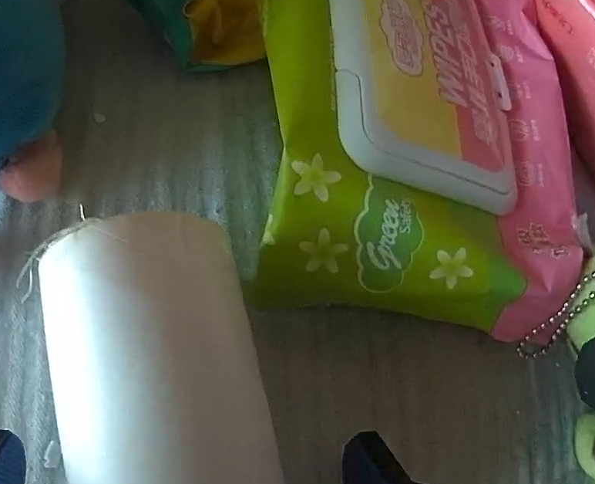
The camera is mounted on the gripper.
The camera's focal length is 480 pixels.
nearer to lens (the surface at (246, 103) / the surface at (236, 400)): surface at (236, 400)
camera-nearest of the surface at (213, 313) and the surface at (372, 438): surface at (213, 313)
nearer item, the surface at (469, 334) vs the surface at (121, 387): surface at (121, 387)
